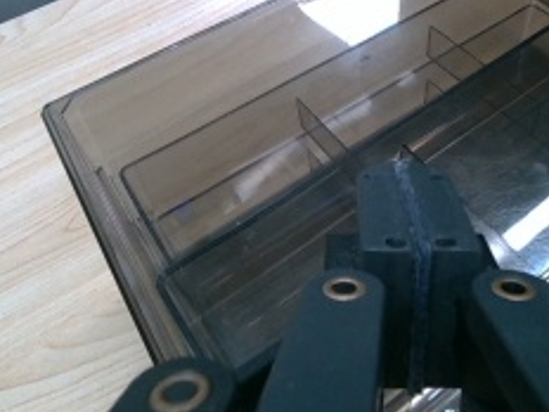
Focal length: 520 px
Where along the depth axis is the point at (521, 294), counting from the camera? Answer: 6.7 cm.
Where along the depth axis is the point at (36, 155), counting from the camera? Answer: 29.1 cm.
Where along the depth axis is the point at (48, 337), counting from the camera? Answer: 23.2 cm.
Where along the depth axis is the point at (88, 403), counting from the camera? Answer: 21.3 cm.
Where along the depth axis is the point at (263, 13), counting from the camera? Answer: 17.6 cm.
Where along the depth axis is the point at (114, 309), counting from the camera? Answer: 23.3 cm.
